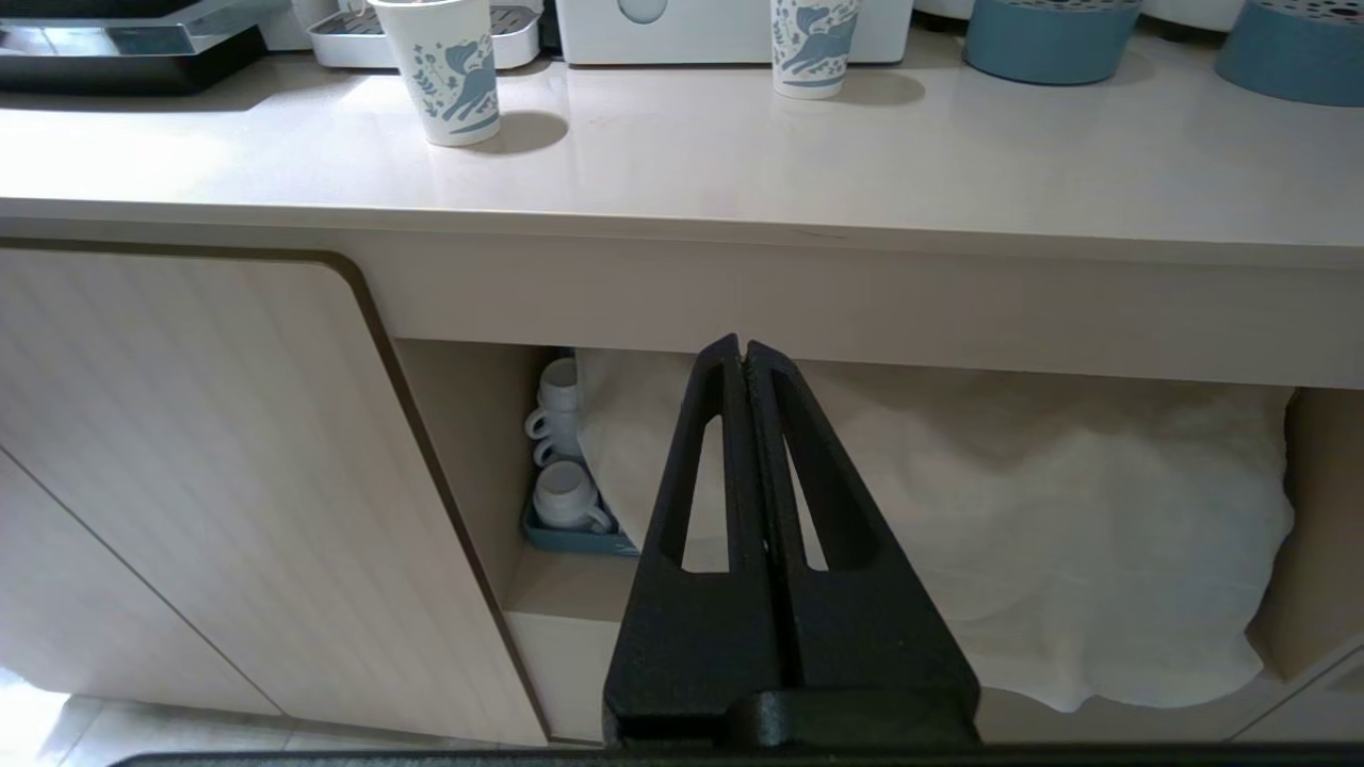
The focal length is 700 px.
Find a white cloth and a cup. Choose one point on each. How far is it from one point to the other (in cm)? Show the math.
White cloth: pixel (1077, 491), depth ≈ 65.9 cm
Cup: pixel (566, 491), depth ≈ 77.7 cm
Difference across the image ≈ 50.7 cm
Depth difference = 77.7 - 65.9 = 11.8 cm
Straight-line distance = √(difference across the image² + depth difference²) = √(50.7² + 11.8²) = 52.1 cm
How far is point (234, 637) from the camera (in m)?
0.86
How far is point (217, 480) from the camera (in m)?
0.63
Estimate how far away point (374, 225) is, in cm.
42.3
